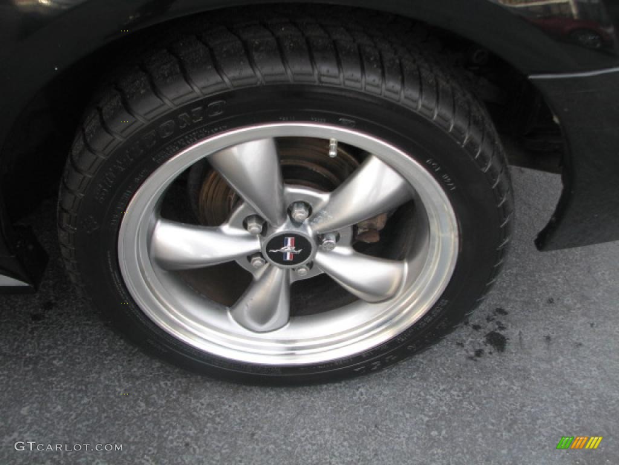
Width of the wheel spoke seen at (x=199, y=244) please.
=> 6 centimeters
how long the wheel spoke seen at (x=199, y=244) in real life
=> 16 centimeters
width check, the car wheel seen at (x=285, y=201) vs 100 centimeters: is it wider
Return a boolean.
=> False
What does the chrome wheel rim lip seen at (x=308, y=329) measure across?
=> 48 centimeters
